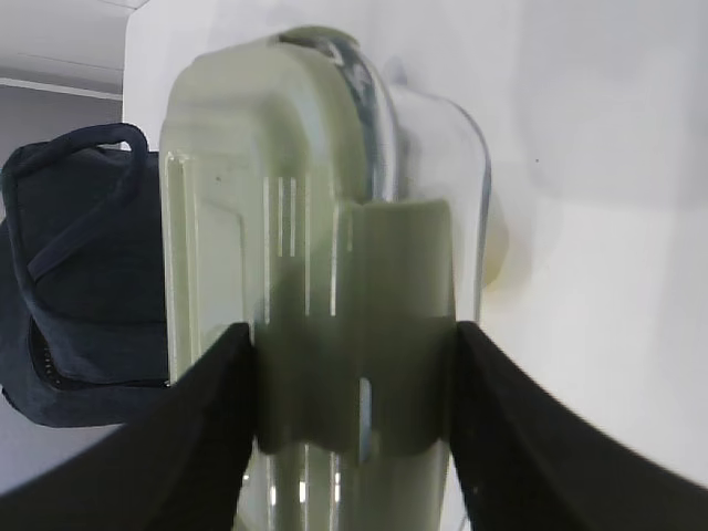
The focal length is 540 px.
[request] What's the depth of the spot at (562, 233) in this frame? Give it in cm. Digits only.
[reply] 24.7
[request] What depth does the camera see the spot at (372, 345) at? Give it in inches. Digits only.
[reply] 3.7
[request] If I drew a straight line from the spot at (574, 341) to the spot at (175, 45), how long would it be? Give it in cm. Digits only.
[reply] 62.2
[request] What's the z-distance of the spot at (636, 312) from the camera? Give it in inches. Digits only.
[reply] 8.7
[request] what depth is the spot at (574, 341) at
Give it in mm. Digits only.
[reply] 244
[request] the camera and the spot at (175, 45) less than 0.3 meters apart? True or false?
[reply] False.
